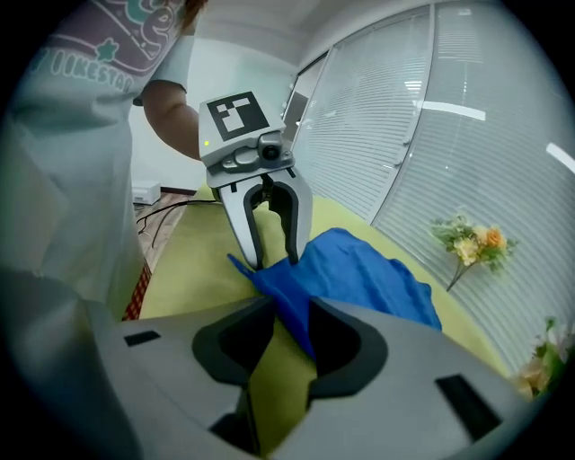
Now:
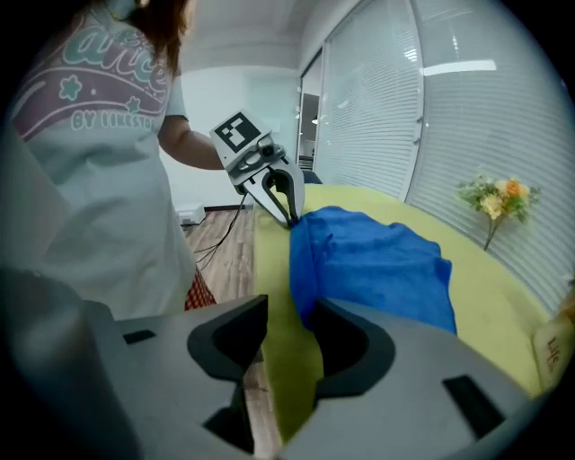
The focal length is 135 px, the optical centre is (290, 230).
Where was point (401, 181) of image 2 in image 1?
[371, 202]
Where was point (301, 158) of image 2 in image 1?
hidden
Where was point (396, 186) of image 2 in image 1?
[365, 207]
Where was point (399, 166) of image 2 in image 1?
[373, 187]
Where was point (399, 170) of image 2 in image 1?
[372, 191]
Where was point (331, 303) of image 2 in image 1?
on the gripper
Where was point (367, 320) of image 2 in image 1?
on the gripper
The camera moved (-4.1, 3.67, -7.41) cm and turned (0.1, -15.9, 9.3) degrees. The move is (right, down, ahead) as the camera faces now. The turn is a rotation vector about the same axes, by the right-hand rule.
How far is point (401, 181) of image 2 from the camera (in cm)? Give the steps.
Same point in image 1: (371, 202)
Lens distortion: too large to triangulate
Depth ~ 48.8 cm
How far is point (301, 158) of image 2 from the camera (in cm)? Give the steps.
Same point in image 1: hidden, so can't triangulate
Depth ~ 209.5 cm
